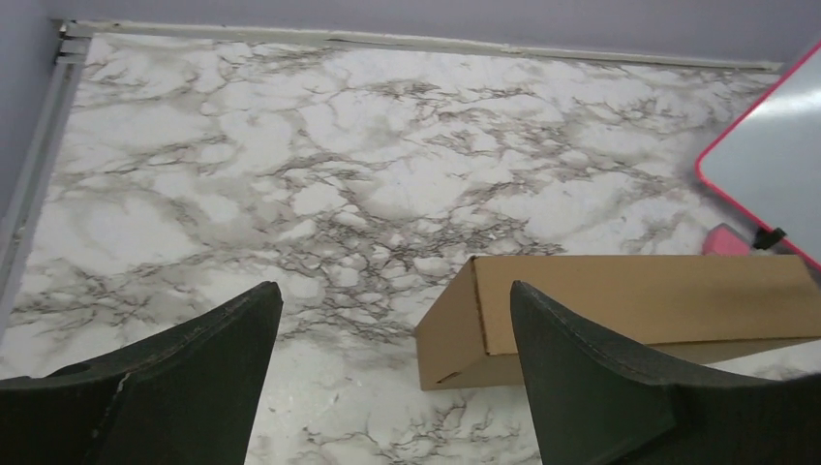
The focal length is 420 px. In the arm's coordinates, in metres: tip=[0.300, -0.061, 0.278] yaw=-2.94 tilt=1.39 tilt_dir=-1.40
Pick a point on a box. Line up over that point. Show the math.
Box: pixel (714, 307)
Going straight down, the gripper lands at: (355, 402)
Error right in the picture ≈ 0.220 m
Error up in the picture ≈ 0.035 m
Picture right, in the arm's axes = (cos(yaw), sin(yaw)) = (cos(-2.94), sin(-2.94)) = (-0.980, -0.200)
Picture up, in the arm's axes = (-sin(yaw), cos(yaw)) = (0.200, -0.980)
Move = error right × picture right + error up × picture up = 0.220 × (-0.980, -0.200) + 0.035 × (0.200, -0.980) = (-0.209, -0.078) m
Goal = tip + move = (0.300, -0.061) + (-0.209, -0.078) = (0.091, -0.139) m
Length of the move = √((-0.209)² + (-0.078)²) = 0.223 m
Lined up to begin with (within 0.02 m)? 0.223 ≥ 0.02, so no
